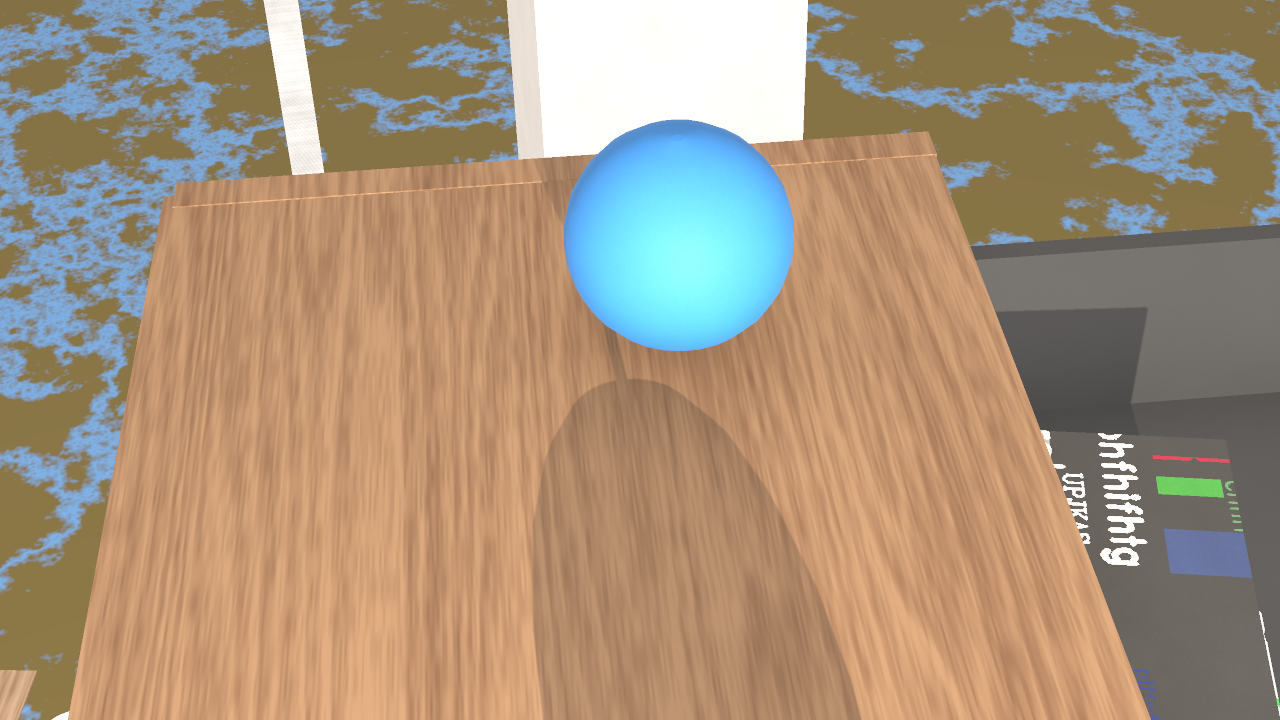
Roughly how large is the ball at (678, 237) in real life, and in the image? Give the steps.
True span ≈ 6.5 cm
Edges: (678, 119), (678, 350)
Span in the image = 350 - 119 = 231 px
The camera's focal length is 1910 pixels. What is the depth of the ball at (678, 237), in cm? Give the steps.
Depth = focal length * true span / span in the image = 1910 * 6.5 / 231 = 53.7 cm
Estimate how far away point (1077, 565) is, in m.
0.493
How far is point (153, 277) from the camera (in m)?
0.600
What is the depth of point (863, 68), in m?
2.778
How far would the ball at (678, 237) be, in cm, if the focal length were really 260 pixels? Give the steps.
Depth = focal length * true span / span in the image = 260 * 6.5 / 231 = 7.3 cm
